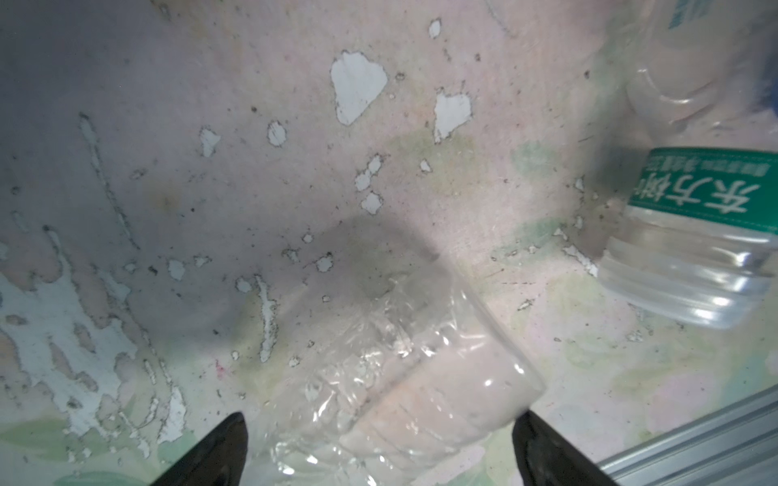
Prompt: Tell me the distance from the viewpoint to the bottle @ 687,262. Measure in cm. Reply in plain English.
Response: The distance from the camera to the bottle @ 687,262 comes out to 8.5 centimeters.

Prompt: State the lateral offset of the bottle @ 687,262 with respect to the gripper tips. Measure in cm. Reply in plain English.
Response: To line the gripper up with the bottle @ 687,262, it needs to move 9.5 centimeters right.

